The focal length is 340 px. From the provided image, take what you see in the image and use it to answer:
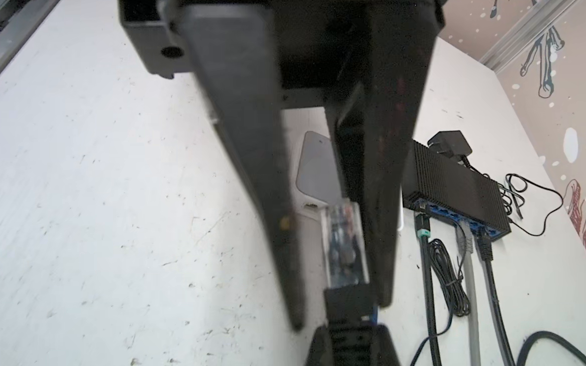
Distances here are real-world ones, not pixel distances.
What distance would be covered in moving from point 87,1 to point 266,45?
28.3cm

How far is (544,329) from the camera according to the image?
1.114ft

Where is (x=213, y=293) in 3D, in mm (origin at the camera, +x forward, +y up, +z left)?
(224, -62, 46)

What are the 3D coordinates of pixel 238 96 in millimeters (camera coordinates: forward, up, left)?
(82, 20, 12)

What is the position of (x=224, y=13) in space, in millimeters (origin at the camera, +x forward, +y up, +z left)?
(79, 37, 15)

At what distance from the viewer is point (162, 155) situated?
25.4 cm

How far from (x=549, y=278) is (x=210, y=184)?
0.421 metres

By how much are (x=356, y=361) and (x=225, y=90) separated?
71 millimetres

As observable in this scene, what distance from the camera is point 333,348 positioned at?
89 mm

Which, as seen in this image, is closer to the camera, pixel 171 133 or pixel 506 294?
pixel 171 133

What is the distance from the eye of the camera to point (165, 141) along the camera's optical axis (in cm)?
26.1

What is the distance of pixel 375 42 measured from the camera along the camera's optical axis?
8.6 centimetres

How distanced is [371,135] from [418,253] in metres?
0.256

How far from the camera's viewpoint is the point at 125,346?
196mm

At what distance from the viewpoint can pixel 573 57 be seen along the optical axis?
0.577m

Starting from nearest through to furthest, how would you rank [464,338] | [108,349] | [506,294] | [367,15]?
[367,15], [108,349], [464,338], [506,294]

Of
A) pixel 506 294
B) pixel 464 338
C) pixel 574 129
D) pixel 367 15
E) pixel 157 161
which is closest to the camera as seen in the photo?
pixel 367 15

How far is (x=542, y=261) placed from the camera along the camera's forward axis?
0.402 m

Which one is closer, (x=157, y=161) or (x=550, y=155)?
(x=157, y=161)

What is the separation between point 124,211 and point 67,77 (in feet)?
0.334

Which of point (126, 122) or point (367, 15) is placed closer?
point (367, 15)

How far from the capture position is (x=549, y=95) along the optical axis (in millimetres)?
611

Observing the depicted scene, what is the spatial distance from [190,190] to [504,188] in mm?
415
